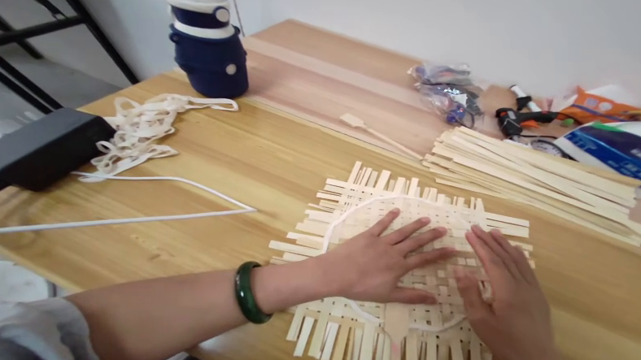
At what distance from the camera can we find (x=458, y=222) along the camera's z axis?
34.0 cm

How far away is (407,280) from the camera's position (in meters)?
0.288

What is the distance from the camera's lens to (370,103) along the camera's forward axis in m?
0.497

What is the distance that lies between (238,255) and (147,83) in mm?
433

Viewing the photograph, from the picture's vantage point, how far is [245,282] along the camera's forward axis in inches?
8.65

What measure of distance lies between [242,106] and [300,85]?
0.438ft

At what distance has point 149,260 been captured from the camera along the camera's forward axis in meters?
0.297

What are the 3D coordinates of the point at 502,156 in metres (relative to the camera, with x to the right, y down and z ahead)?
(0.299, -0.050, 0.397)

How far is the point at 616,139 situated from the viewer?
0.398 metres

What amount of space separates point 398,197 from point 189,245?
0.903ft

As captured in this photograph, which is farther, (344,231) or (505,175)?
(505,175)

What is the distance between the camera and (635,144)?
1.266ft

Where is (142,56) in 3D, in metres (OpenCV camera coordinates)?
(-0.759, -0.705, 1.214)

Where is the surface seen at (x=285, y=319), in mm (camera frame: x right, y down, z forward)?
(-34, 187, 258)

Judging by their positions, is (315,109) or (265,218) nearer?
(265,218)

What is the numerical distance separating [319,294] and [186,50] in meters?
0.447

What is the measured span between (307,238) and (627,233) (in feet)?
1.601

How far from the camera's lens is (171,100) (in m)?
0.441

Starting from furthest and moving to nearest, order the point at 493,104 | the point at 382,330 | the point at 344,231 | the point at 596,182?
the point at 493,104 → the point at 596,182 → the point at 344,231 → the point at 382,330

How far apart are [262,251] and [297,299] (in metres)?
0.097

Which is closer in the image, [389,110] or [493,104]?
[389,110]

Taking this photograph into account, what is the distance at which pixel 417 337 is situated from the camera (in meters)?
0.248

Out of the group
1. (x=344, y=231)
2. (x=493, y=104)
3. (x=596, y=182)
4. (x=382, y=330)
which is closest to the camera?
(x=382, y=330)
